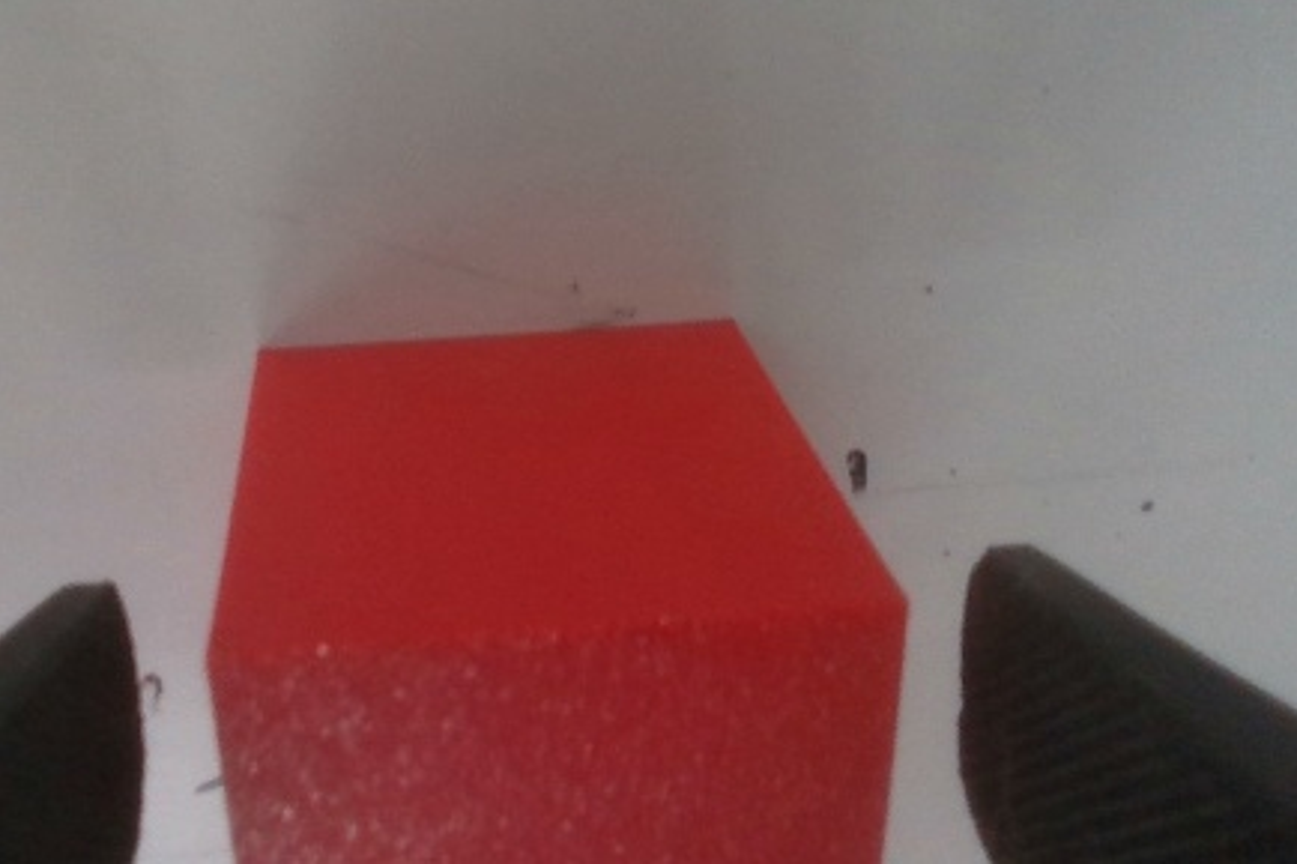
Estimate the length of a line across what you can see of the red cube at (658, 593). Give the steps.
Physical size ≈ 4.9 cm
Edge pixels: (219, 593), (901, 593)
Size in the image = 901 − 219 = 682 px
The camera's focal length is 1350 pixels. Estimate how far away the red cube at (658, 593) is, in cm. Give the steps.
Depth = focal length × physical size ÷ size in the image = 1350 × 4.9 ÷ 682 = 9.7 cm
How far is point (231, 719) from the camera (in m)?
0.093
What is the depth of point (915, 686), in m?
0.160
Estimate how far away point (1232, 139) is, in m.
0.139
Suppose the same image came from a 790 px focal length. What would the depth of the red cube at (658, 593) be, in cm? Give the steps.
Depth = focal length × physical size ÷ size in the image = 790 × 4.9 ÷ 682 = 5.7 cm
